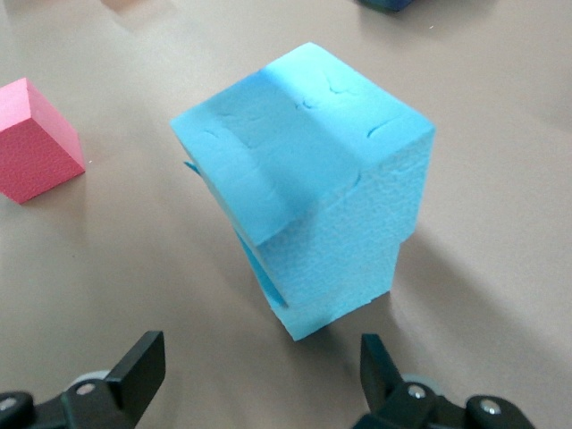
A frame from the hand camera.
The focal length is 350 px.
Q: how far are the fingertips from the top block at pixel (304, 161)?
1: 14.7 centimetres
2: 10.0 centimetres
2
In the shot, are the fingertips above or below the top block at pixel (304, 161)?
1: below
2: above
1
